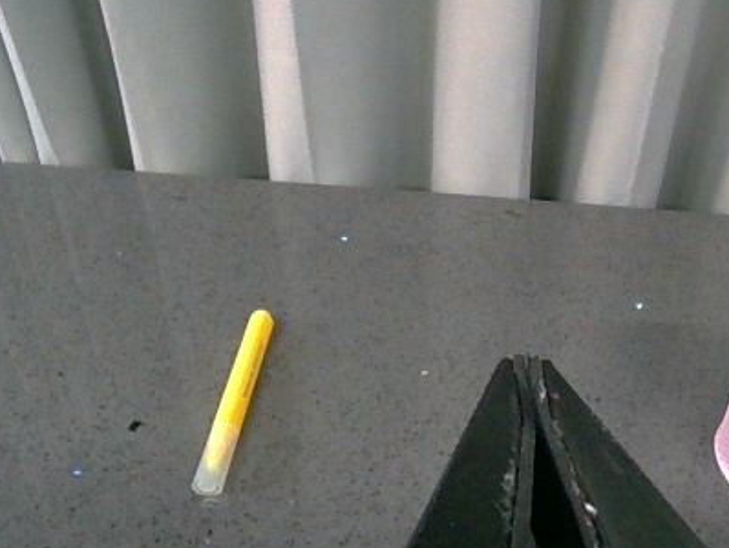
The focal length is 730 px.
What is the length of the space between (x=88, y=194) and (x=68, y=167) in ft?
0.197

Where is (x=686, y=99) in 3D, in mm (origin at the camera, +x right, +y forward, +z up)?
(268, 575, 145)

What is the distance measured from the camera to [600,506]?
0.069m

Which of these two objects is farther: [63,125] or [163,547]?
[63,125]

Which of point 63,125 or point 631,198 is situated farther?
point 63,125

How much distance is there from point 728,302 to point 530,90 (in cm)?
22.4

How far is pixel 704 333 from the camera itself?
1.566ft

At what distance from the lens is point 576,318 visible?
49.4cm

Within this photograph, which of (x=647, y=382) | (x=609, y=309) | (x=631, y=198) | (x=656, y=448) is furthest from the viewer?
(x=631, y=198)

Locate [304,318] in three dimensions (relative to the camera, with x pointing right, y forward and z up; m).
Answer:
(-0.039, 0.502, -0.030)

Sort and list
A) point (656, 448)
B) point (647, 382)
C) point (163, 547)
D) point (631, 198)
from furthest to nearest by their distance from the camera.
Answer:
point (631, 198) > point (647, 382) > point (656, 448) > point (163, 547)

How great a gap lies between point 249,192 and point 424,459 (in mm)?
328

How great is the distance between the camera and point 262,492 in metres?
0.388

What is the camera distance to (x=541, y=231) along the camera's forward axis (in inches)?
23.16

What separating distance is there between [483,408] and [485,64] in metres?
0.508

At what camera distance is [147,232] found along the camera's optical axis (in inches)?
23.45

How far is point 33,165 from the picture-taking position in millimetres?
693

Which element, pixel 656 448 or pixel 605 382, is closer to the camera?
pixel 656 448

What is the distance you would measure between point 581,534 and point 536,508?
15 mm

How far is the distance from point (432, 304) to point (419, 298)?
11 millimetres

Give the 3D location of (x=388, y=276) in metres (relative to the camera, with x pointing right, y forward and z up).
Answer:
(0.018, 0.539, -0.002)

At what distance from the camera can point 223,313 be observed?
1.673ft

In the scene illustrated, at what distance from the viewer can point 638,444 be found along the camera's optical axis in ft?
1.318
